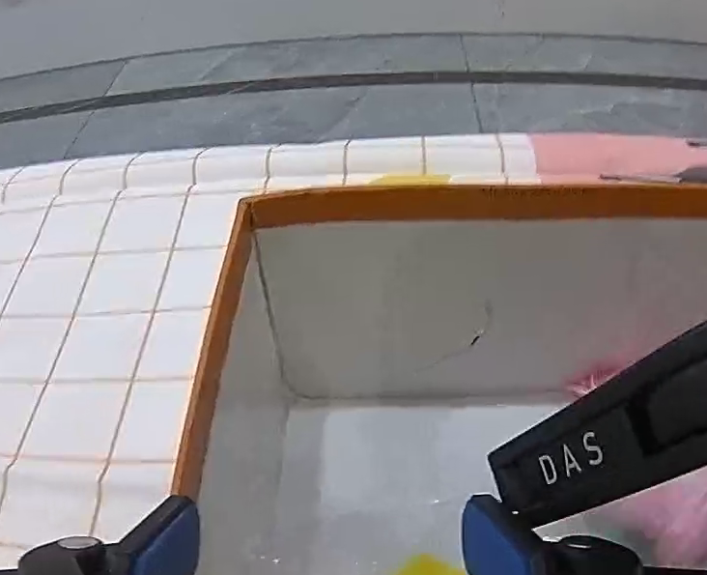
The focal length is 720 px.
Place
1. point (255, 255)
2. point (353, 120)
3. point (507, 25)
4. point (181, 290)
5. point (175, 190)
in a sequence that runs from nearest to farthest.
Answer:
point (255, 255)
point (181, 290)
point (175, 190)
point (353, 120)
point (507, 25)

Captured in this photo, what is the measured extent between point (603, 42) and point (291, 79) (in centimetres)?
70.2

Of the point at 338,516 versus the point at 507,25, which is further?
the point at 507,25

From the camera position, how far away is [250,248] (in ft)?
0.803

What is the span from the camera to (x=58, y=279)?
0.388 meters

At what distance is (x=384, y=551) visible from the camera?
26.2cm

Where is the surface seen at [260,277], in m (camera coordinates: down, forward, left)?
(-0.004, 0.261, 0.034)

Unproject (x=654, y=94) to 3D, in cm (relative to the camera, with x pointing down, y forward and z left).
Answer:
(-39.0, 130.6, -59.4)

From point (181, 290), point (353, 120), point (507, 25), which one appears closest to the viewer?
point (181, 290)

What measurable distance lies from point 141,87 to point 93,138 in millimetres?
201

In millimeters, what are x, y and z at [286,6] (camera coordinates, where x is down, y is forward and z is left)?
(-623, 1502, 144)

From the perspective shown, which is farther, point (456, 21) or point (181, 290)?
point (456, 21)

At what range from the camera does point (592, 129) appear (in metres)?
1.223

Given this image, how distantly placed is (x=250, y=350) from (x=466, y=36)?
1.429 meters

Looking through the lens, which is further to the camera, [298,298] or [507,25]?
[507,25]

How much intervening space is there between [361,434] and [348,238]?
9.3cm

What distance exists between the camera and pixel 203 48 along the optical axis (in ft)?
5.174

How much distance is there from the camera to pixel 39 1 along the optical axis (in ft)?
4.846

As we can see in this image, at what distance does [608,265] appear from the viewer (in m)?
0.256

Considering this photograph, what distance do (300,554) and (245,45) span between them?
1.479 meters

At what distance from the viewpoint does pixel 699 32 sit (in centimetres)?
146.2

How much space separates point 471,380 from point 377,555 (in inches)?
3.32

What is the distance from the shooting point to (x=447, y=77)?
1383 millimetres
